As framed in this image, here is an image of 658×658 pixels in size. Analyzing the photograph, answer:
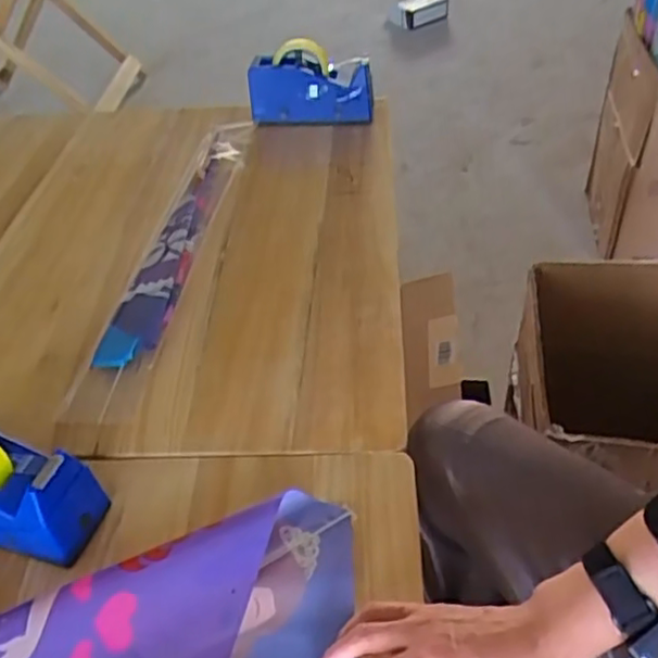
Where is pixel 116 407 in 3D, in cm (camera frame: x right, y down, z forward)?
(-22.8, 8.4, 74.4)

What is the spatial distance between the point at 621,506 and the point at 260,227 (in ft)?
1.897

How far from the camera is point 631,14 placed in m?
1.717

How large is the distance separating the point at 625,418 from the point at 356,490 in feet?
2.027

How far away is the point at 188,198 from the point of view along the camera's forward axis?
3.434ft

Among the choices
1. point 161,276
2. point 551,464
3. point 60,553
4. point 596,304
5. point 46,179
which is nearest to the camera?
point 60,553

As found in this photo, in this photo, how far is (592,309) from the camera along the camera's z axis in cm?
101.7

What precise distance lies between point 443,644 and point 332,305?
46.1 centimetres

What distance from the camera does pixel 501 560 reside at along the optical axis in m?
0.637

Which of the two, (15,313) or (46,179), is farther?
(46,179)

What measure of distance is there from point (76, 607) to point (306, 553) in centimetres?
19.2

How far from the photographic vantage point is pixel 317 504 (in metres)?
0.639

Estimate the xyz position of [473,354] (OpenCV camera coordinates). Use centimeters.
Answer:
(36.1, 6.3, 172.7)

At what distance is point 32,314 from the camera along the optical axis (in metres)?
0.897

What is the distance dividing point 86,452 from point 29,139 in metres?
0.636

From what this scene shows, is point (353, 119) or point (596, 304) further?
point (353, 119)

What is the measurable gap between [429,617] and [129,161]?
904 mm

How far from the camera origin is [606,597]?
447 mm

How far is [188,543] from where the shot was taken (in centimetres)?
59.4

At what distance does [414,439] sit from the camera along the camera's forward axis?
701mm

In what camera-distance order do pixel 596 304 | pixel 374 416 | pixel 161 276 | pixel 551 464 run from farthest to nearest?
pixel 596 304, pixel 161 276, pixel 374 416, pixel 551 464

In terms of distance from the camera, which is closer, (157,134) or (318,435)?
(318,435)

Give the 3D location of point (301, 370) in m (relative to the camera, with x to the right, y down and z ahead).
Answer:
(-0.031, 0.046, 0.771)
